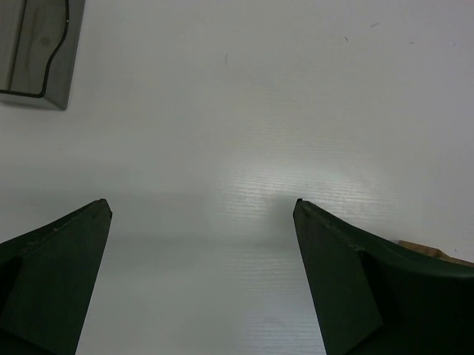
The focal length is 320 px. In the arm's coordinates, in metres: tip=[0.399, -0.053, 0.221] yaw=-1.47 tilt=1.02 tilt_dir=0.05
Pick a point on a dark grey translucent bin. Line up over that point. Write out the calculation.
Dark grey translucent bin: at (18, 61)
Where the gripper would land: (192, 210)
Error right in the image ≈ -0.193 m
Error up in the image ≈ 0.164 m
Image right, in the arm's axes = (cos(yaw), sin(yaw)) = (cos(-1.47), sin(-1.47)) = (0.101, -0.995)
Image up, in the arm's axes = (-sin(yaw), cos(yaw)) = (0.995, 0.101)
Move = error right × image right + error up × image up = -0.193 × (0.101, -0.995) + 0.164 × (0.995, 0.101) = (0.144, 0.209) m
Target = tip + move = (0.399, -0.053) + (0.144, 0.209) = (0.543, 0.156) m
Length of the move = √(0.144² + 0.209²) = 0.254 m
Already lined up (within 0.02 m)? 0.254 ≥ 0.02, so no
